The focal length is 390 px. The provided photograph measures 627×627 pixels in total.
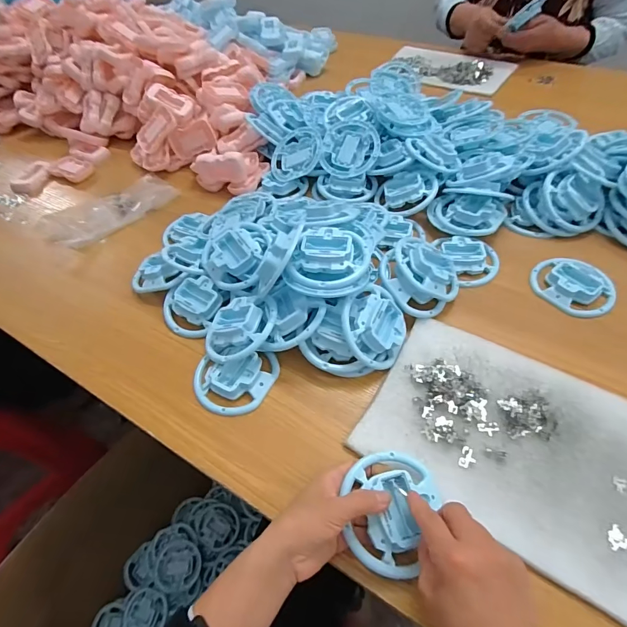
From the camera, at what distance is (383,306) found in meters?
0.47

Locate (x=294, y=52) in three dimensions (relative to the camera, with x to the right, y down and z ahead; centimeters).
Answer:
(-4.7, -63.8, 96.4)

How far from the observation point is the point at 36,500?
1.01 m

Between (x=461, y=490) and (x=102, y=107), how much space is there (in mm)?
967

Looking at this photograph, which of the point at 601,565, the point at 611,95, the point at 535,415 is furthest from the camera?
the point at 611,95

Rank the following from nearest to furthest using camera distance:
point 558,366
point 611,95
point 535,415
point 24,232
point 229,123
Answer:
point 535,415 → point 558,366 → point 24,232 → point 229,123 → point 611,95

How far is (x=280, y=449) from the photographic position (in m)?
0.43

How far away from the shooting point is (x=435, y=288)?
50.5 cm

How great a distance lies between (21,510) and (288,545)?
1.02m

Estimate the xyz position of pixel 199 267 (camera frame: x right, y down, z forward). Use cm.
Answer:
(-15.9, -6.4, 55.0)

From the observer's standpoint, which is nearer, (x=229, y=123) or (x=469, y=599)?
(x=469, y=599)

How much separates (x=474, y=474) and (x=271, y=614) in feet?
0.74

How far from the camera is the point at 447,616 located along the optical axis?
0.27 meters

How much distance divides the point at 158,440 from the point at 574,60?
1.28 m

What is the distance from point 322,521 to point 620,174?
62.1 centimetres

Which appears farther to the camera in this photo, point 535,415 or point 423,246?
point 423,246

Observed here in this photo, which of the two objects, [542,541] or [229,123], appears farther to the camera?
[229,123]

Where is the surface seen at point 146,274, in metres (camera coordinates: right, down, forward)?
(-0.241, -0.056, 0.570)

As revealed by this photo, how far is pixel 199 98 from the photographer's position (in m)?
0.78

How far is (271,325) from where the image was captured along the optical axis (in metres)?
0.47

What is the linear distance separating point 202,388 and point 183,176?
481mm

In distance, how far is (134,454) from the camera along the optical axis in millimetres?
864

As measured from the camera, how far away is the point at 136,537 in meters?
0.92
